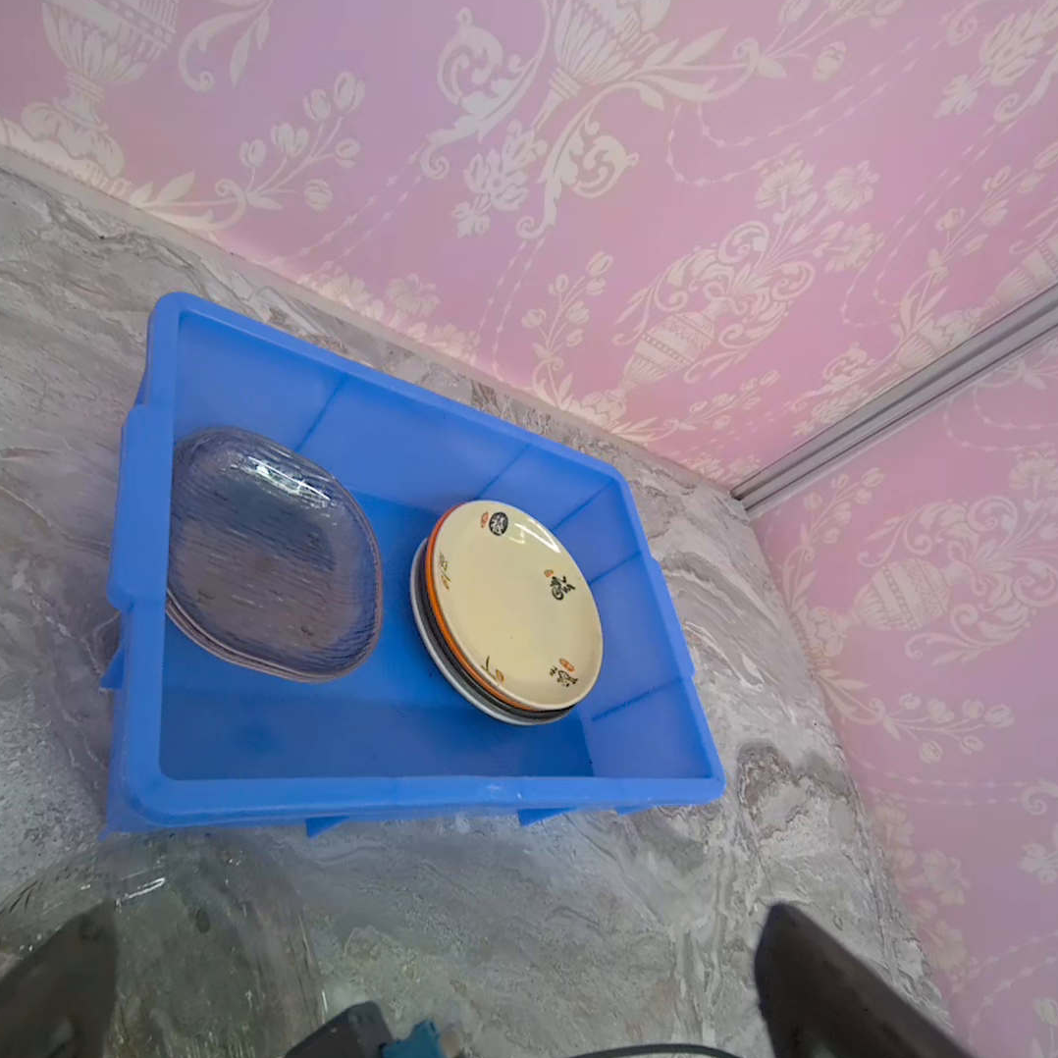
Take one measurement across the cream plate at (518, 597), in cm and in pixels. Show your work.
Real size ≈ 15.3 cm
Edges: (445, 516), (581, 698)
Size in pixels = √((581 - 445)² + (698 - 516)²) = 227 px
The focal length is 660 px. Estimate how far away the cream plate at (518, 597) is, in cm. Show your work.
Distance = focal length × real size / size in pixels = 660 × 15.3 / 227 = 44.5 cm
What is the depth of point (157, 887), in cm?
29.9
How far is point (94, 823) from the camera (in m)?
0.297
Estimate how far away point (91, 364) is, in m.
0.405
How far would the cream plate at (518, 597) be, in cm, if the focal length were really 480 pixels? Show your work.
Distance = focal length × real size / size in pixels = 480 × 15.3 / 227 = 32.4 cm
